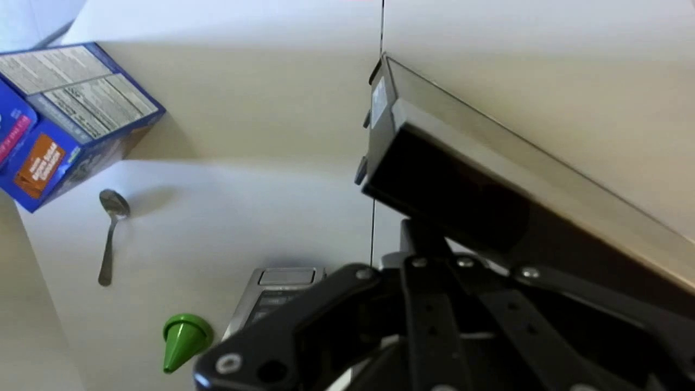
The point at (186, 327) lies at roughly 55.8 cm from the camera.
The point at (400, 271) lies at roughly 12.6 cm from the camera.
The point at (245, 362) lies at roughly 8.6 cm from the camera.
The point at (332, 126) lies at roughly 43.8 cm from the camera.
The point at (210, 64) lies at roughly 41.7 cm from the camera.
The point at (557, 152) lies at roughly 43.5 cm from the camera.
